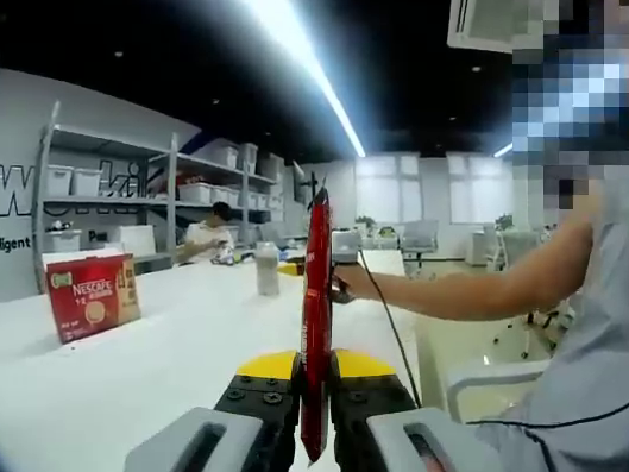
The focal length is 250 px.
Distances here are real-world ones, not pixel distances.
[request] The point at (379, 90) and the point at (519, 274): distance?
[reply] 3114 mm
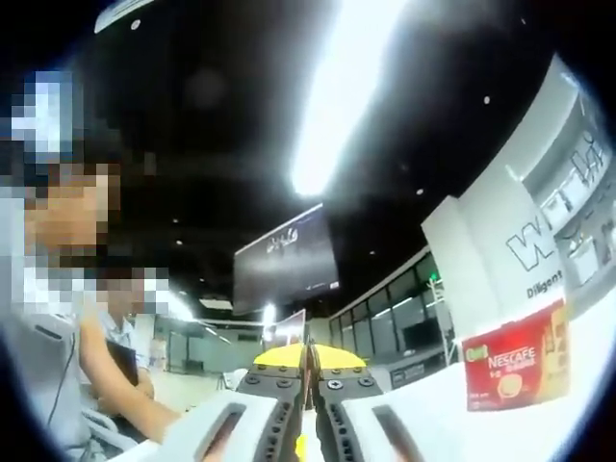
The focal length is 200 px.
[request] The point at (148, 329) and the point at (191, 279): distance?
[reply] 2291 mm
